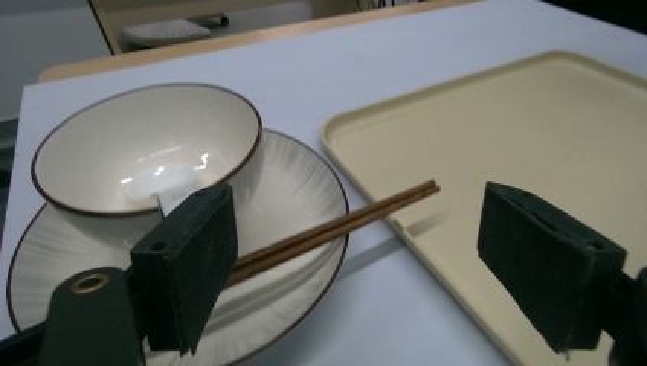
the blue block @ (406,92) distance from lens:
Blue block not found
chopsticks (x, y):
(344,224)
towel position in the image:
No towel in this image
